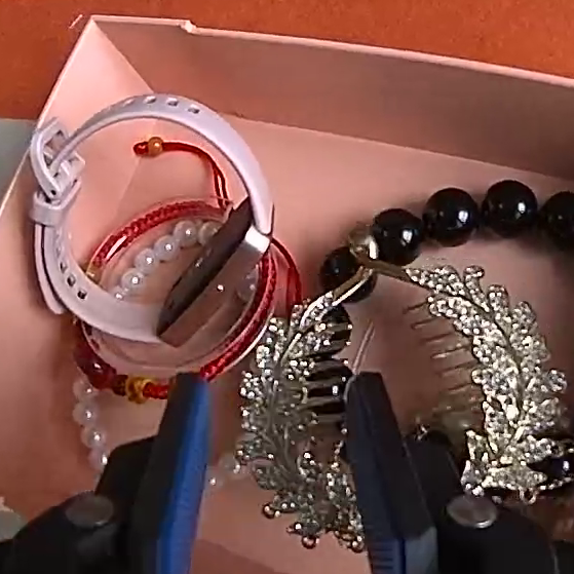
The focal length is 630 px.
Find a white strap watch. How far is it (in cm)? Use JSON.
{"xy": [242, 236], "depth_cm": 14.8}
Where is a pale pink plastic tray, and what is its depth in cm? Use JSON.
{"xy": [351, 129], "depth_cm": 18.0}
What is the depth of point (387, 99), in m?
0.156
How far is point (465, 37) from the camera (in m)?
0.187
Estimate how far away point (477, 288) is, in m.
0.142
